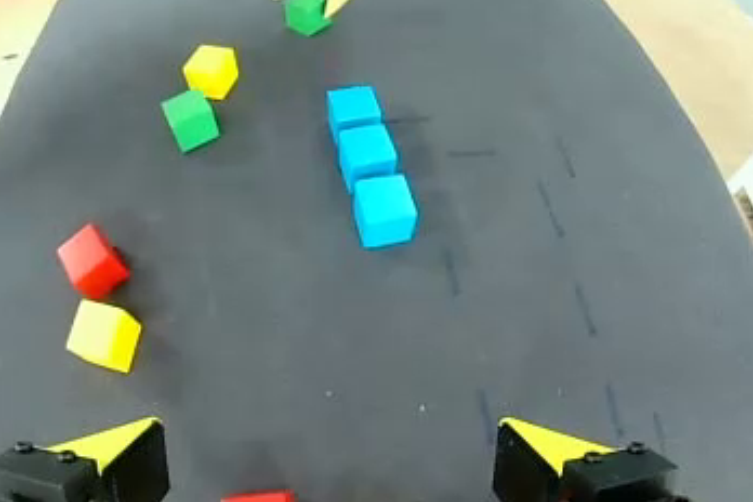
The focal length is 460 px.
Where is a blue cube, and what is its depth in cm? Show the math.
Position in the image: (384, 204)
Opposite edges: (381, 178), (390, 242)
Size in the image = √((390 − 381)² + (242 − 178)²) = 65 px
Physical size ≈ 3.8 cm
Distance = focal length × physical size / size in the image = 460 × 3.8 / 65 = 26.9 cm
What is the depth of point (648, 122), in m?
0.334
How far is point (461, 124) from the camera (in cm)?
32.3
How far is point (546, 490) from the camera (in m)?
0.076
